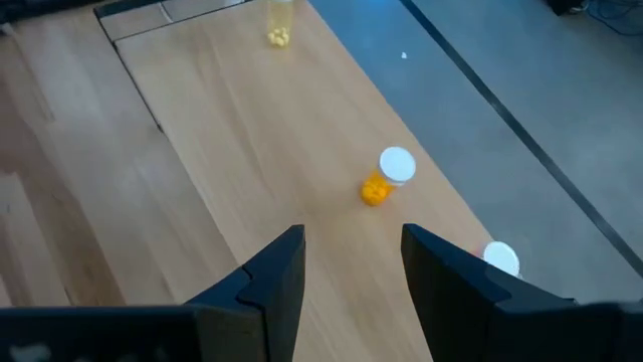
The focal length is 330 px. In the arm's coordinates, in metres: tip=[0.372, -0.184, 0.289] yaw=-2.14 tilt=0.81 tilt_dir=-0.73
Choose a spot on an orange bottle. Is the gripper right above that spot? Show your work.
Orange bottle: at (385, 178)
Spot straight below the gripper: (308, 289)
Offset right in the image ~ 0.045 m
Offset up in the image ~ 0.068 m
Image right, in the arm's axes = (cos(yaw), sin(yaw)) = (cos(-2.14), sin(-2.14)) = (-0.539, -0.842)
Image up, in the arm's axes = (-sin(yaw), cos(yaw)) = (0.842, -0.539)
Move = offset right * image right + offset up * image up = 0.045 * (-0.539, -0.842) + 0.068 * (0.842, -0.539) = (0.033, -0.075) m
Target = tip + move = (0.372, -0.184) + (0.033, -0.075) = (0.405, -0.259) m
Length of the move = sqrt(0.033**2 + (-0.075)**2) = 0.082 m
Lined up (within 0.02 m)? 0.082 >= 0.02, so no
